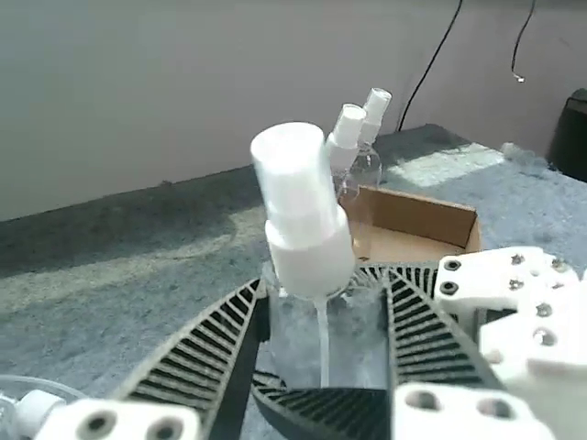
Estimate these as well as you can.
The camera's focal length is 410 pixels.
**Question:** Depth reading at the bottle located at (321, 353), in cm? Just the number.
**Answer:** 12.5

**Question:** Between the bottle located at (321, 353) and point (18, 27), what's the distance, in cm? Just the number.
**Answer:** 47.6

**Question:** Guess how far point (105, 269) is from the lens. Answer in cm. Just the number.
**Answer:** 41.0

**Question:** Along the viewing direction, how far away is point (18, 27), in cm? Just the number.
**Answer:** 42.1

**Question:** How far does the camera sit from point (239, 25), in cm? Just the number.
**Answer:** 52.7

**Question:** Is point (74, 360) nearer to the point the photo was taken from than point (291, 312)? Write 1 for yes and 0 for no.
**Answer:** 0

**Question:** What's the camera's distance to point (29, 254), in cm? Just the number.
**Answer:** 42.8

